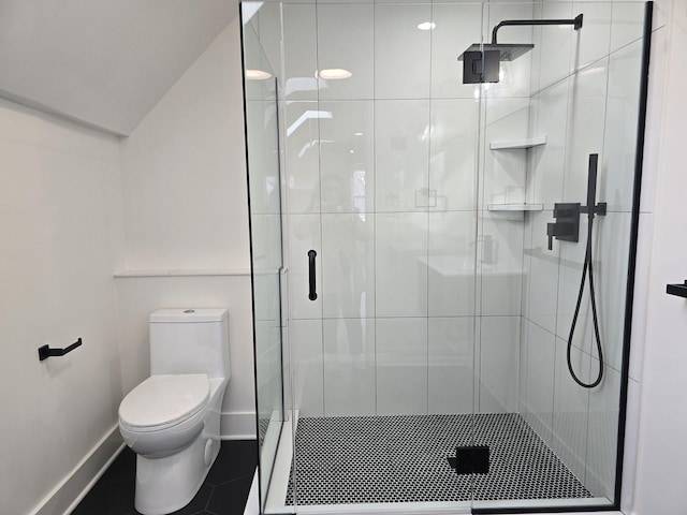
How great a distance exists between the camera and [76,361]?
2.19 m

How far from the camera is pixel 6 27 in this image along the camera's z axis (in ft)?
4.76

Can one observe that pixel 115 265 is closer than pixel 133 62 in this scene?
No

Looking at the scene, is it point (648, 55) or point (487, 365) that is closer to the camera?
point (648, 55)

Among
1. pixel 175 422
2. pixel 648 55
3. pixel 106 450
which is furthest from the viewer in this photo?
pixel 106 450

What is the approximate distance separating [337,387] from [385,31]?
162cm

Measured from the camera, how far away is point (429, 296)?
2.09 m

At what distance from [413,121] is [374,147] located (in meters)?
0.20

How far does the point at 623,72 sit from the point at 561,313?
99cm

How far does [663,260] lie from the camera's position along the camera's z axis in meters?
1.55

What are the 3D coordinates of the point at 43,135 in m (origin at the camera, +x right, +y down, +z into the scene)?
(-1.31, -0.53, 1.95)

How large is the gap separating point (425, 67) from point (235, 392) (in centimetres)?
205

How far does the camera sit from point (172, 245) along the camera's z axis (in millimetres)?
2686

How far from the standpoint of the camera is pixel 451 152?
195 cm

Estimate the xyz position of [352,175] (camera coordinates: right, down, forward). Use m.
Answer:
(0.04, -0.36, 1.97)

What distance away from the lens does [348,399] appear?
214 cm

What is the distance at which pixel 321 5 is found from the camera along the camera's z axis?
1.82 metres

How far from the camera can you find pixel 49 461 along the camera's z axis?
1.92m

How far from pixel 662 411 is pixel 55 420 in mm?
2440

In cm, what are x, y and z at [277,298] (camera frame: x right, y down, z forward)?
(-29, 18, 198)

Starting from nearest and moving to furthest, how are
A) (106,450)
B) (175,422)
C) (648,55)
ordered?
(648,55) < (175,422) < (106,450)

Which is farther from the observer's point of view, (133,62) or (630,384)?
(133,62)

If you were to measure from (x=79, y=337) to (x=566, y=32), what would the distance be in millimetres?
2604
